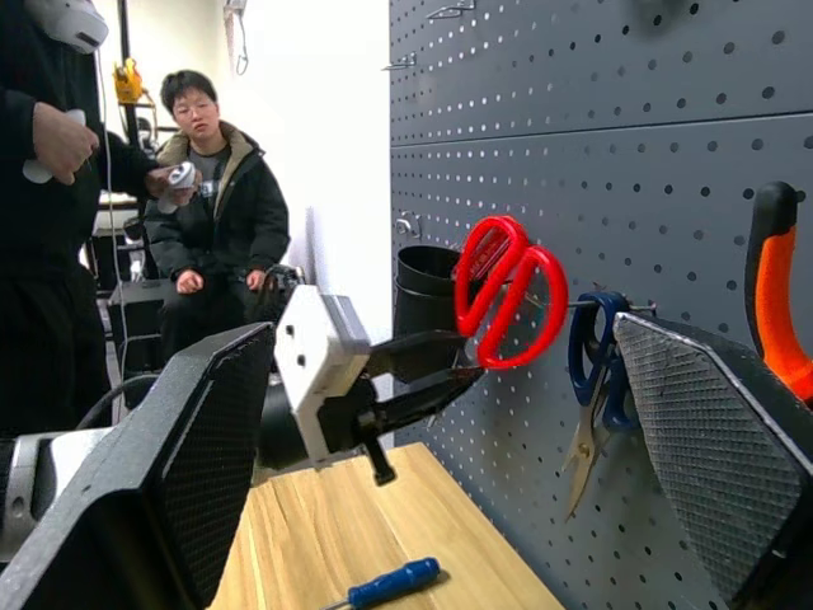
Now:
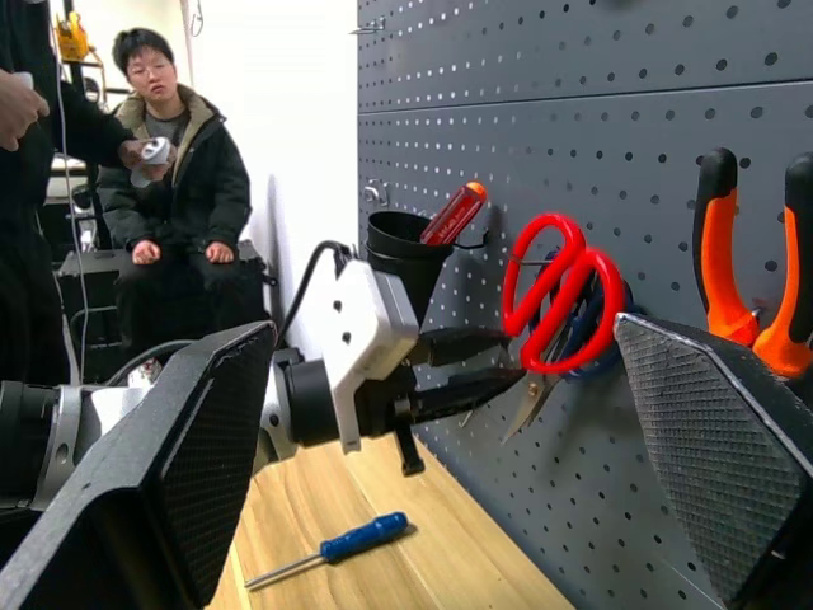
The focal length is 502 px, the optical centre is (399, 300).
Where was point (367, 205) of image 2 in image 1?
[400, 237]
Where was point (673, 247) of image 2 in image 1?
[721, 285]
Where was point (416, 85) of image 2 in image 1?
[446, 118]
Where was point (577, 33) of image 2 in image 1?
[610, 64]
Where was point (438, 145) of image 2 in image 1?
[470, 178]
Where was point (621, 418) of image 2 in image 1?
hidden
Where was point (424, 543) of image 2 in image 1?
[457, 592]
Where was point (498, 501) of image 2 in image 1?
[536, 548]
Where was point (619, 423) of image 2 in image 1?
hidden
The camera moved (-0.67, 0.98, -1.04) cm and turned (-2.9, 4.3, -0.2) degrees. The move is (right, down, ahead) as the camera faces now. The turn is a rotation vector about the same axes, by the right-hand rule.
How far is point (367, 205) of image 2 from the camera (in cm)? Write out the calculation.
In image 1: (400, 237)
Lens distortion: small
Without the rotation = (400, 237) rotated by (2.9, -4.3, 0.2) degrees = (362, 211)
Parallax in y = 211 - 205 = 6 px, too small to triangulate
Depth ≈ 73.5 cm
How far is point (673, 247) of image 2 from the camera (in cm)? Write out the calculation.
In image 1: (721, 285)
Lens distortion: small
Without the rotation = (721, 285) rotated by (2.9, -4.3, 0.2) degrees = (671, 262)
Parallax in y = 262 - 247 = 15 px
Pixels from centre = 262 - 300 = -38 px
Depth = (focal length * move down - pixels from centre * move ahead) / parallax = (502 * 0.98 - (-38) * (-1.04)) / 15 = (491.96 - 39.52) / 15 = 452.44 / 15 = 30.2 cm
